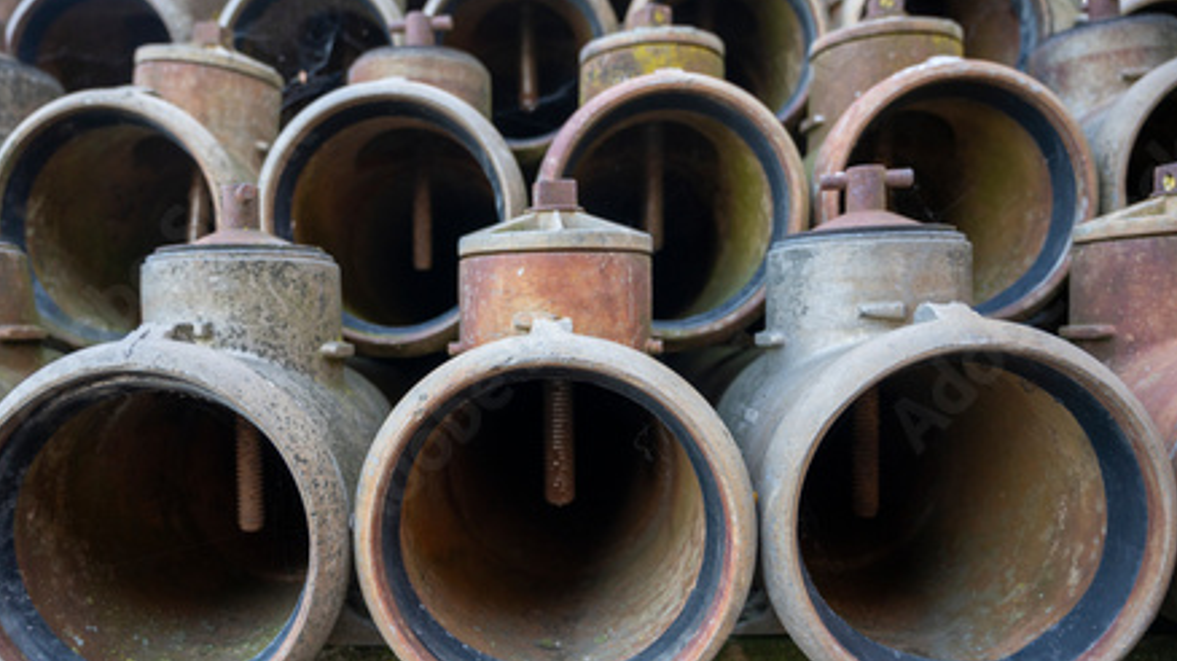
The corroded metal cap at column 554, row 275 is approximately 4.3 inches in width.
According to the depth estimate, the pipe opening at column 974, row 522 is 24.6 inches from the camera.
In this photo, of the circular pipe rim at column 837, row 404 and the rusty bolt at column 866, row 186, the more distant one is the rusty bolt.
